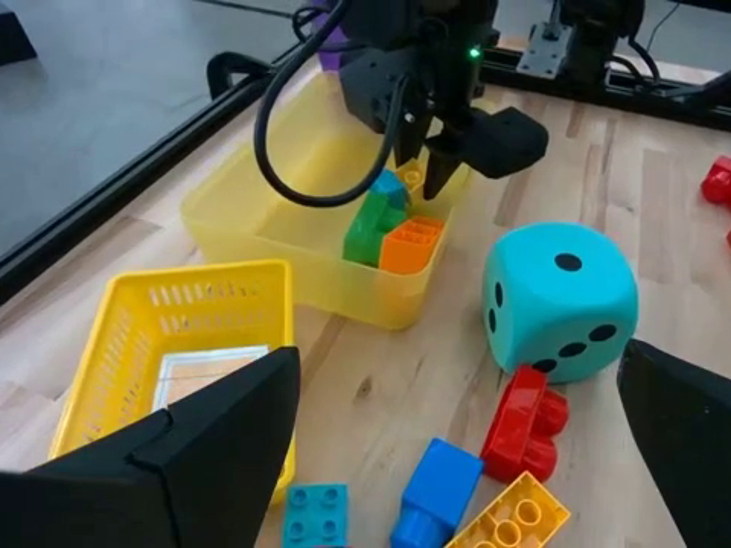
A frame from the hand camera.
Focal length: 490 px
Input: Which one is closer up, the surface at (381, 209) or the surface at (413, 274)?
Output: the surface at (413, 274)
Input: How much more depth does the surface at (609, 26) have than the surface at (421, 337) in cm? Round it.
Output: approx. 19 cm
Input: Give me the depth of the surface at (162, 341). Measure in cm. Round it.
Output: approx. 35 cm
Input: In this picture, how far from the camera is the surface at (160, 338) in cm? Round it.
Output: approx. 35 cm
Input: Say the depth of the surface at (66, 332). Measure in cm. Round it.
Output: approx. 37 cm
